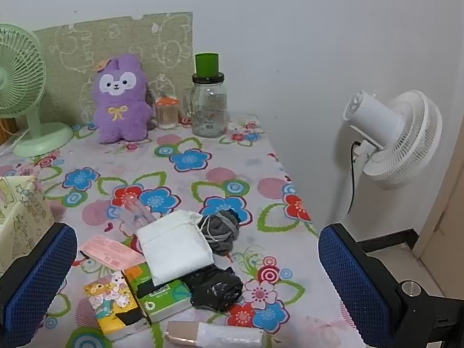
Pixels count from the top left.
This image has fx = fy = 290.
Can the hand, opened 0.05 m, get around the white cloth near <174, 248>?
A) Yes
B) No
B)
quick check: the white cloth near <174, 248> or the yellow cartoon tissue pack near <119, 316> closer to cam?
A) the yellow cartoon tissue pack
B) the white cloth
A)
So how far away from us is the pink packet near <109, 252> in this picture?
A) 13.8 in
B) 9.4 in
A)
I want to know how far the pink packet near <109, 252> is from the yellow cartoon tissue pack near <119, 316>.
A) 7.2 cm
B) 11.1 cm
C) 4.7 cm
B)
